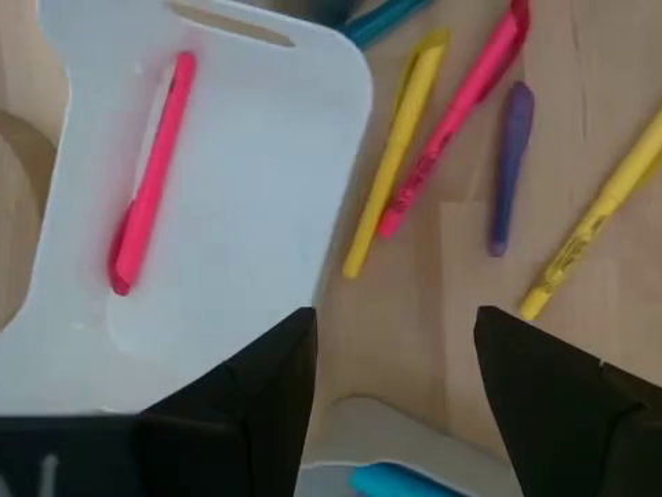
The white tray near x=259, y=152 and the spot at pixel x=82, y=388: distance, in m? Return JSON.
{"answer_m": 0.15}
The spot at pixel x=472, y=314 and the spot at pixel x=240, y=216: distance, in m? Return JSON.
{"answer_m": 0.14}
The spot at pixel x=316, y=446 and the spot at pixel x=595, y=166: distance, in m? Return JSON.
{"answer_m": 0.20}
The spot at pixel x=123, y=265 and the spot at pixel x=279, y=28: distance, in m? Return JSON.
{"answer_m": 0.16}
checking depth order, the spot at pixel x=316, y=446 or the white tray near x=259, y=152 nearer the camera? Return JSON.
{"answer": "spot at pixel x=316, y=446"}
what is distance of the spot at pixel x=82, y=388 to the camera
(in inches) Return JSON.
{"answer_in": 9}
